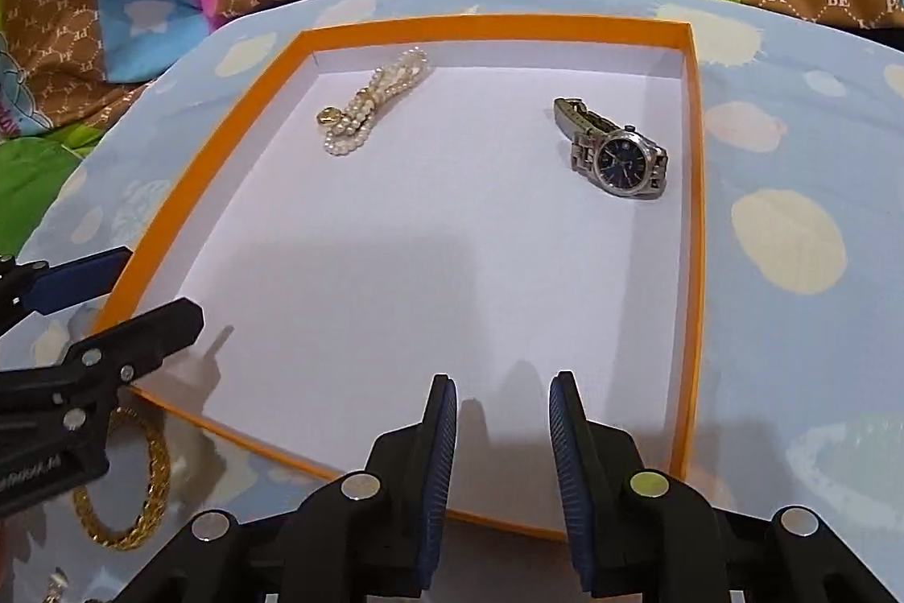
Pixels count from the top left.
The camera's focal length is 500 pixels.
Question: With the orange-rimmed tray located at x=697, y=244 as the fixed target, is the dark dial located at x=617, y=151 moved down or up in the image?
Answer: Down

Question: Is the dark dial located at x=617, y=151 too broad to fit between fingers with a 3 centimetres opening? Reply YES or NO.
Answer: NO

